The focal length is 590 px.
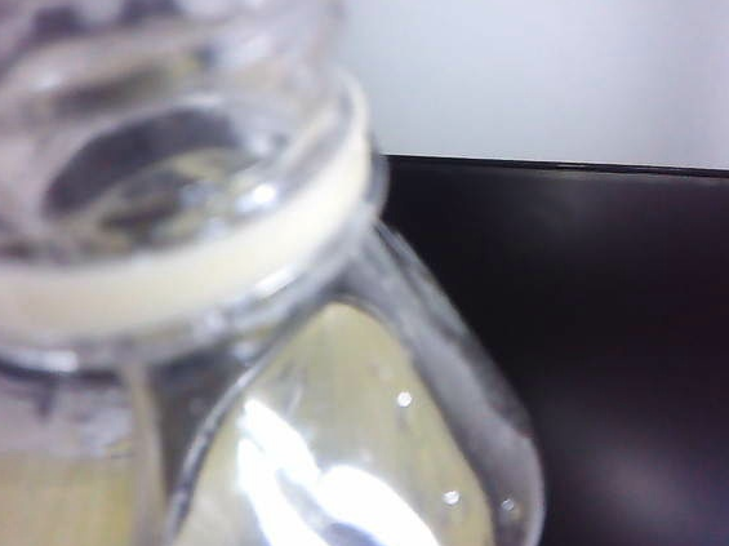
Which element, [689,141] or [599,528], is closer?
[599,528]

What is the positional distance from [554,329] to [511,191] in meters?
0.053

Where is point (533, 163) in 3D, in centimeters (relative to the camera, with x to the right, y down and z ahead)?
(6.3, -4.1, 21.8)

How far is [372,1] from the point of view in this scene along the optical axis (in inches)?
12.89

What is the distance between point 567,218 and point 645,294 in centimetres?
3.9

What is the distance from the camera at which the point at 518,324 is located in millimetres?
217

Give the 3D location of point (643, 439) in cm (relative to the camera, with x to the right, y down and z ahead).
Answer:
(10.0, 5.9, 21.2)

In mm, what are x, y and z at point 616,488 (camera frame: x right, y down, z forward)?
(90, 77, 213)

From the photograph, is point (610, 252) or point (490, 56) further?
point (490, 56)

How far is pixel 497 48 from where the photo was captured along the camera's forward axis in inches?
12.63

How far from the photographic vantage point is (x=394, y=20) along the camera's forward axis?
0.326 m

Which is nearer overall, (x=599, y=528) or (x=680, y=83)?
(x=599, y=528)

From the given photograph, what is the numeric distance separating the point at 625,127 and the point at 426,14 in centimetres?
12.4

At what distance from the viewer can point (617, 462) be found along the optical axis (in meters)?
0.213

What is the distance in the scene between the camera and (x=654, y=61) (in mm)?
314

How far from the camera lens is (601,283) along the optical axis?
213 millimetres

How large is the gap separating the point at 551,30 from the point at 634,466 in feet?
0.747

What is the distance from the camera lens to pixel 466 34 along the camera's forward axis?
0.322 meters

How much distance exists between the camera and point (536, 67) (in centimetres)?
31.9

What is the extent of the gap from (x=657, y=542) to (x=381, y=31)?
27.5 cm

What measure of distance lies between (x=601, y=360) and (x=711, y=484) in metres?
0.057
